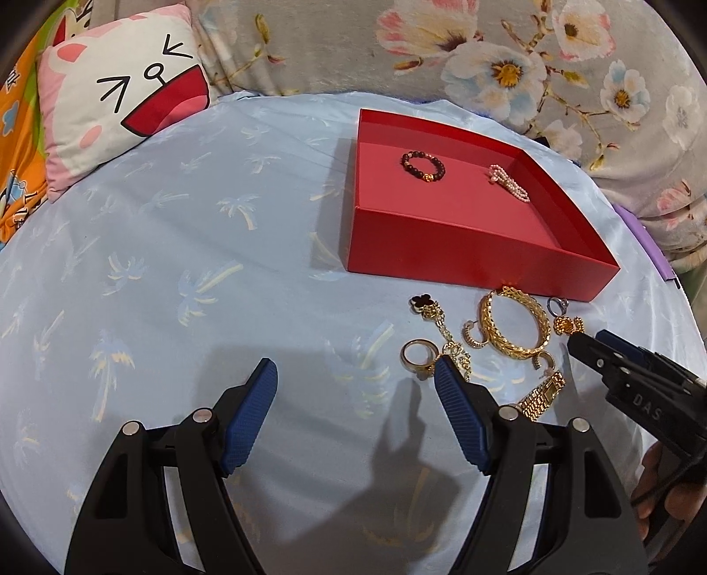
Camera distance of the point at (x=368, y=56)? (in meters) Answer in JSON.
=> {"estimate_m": 0.379}
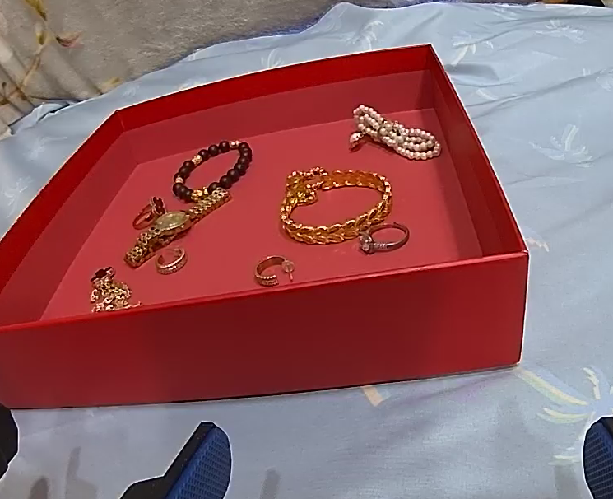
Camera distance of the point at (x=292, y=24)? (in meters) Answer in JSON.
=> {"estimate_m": 0.543}
